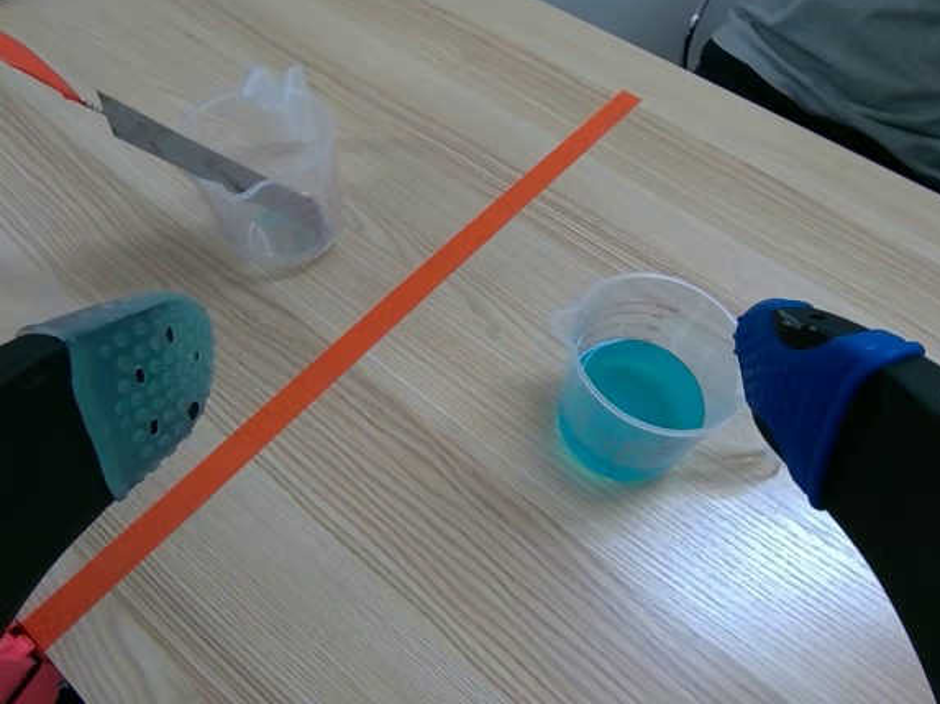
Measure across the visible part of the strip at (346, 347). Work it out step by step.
Actual size ≈ 52.8 cm
Edges: (32, 637), (624, 92)
Size in the image = √((624 − 32)² + (637 − 92)²) = 805 px
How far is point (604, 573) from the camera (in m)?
0.34
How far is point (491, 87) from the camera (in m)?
0.55
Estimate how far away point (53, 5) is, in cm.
57.1
